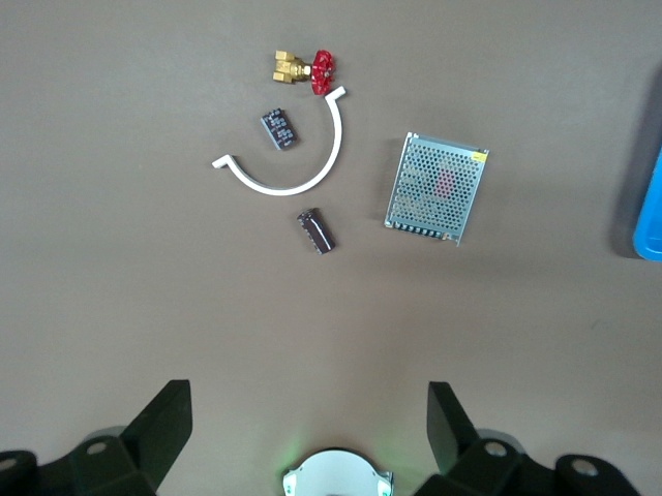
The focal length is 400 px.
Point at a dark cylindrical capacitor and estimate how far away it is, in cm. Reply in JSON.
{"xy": [317, 229], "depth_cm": 55.3}
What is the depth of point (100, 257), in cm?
60.2
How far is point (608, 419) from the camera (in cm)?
65.0
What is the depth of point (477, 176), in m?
0.51
